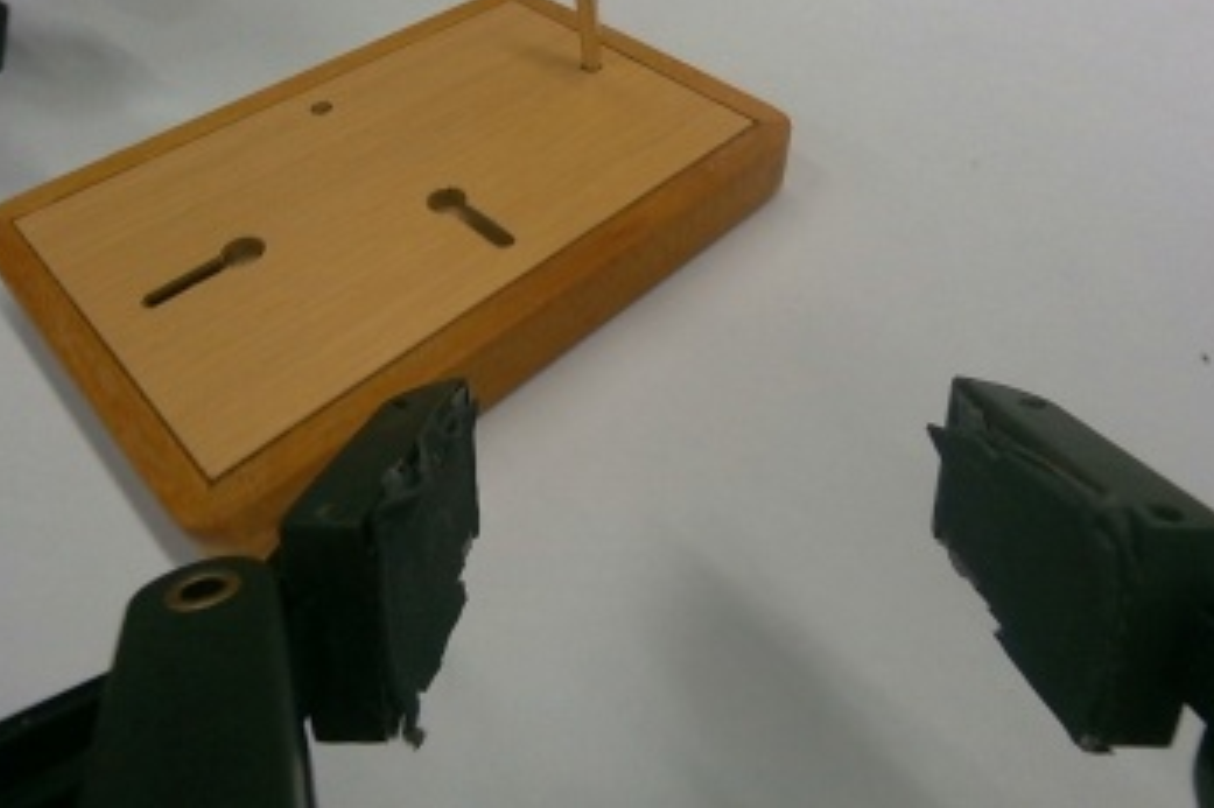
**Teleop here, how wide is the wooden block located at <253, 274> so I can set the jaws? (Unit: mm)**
Approx. 166 mm

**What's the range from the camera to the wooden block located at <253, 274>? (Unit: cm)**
Approx. 16.5 cm

